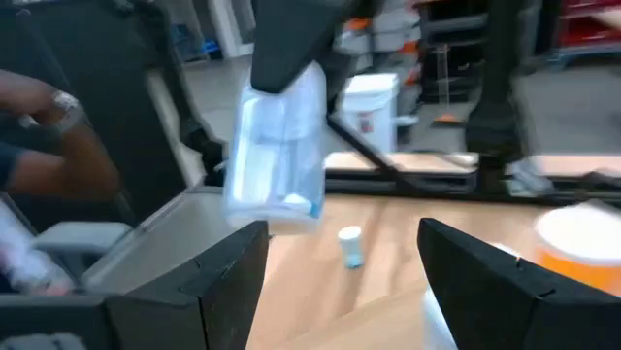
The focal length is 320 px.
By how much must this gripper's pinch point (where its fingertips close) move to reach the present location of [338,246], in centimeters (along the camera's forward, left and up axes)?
(40.4, -3.3, -9.6)

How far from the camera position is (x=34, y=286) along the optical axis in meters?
1.530

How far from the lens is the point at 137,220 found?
7.001 feet

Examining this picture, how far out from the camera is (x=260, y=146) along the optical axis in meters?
0.096

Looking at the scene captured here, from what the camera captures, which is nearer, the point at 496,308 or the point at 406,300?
the point at 496,308

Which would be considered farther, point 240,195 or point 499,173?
point 499,173

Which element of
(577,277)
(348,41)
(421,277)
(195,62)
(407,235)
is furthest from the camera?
(195,62)

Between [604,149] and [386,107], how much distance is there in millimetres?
1418

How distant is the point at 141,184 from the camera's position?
214.3cm

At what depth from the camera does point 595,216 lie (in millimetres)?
185

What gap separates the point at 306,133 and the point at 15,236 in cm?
198.4

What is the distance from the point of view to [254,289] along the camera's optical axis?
8.9 centimetres

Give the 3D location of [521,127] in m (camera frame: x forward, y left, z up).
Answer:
(0.470, -0.319, 0.074)

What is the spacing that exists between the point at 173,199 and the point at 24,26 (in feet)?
4.300

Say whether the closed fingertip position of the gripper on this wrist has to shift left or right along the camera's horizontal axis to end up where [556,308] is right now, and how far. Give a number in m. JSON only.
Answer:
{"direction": "right", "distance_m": 0.031}

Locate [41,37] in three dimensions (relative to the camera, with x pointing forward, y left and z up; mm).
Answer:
(1576, 1376, 707)

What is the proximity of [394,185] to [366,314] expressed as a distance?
39.2cm

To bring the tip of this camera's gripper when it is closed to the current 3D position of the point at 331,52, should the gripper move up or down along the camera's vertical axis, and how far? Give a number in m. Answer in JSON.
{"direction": "up", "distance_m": 0.081}

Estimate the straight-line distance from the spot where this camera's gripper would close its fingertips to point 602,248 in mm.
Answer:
165

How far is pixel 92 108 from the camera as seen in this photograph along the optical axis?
5.967ft

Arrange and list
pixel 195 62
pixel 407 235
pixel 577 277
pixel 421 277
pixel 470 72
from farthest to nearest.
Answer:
pixel 195 62, pixel 470 72, pixel 407 235, pixel 421 277, pixel 577 277

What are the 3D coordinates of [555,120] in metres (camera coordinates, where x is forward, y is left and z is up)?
(2.473, -1.951, 0.451)

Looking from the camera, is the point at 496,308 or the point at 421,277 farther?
the point at 421,277

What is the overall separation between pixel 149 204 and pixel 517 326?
2472 mm

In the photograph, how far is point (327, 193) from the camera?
653 millimetres

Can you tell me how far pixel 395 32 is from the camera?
2.312 m

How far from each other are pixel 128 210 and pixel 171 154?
50.6 centimetres
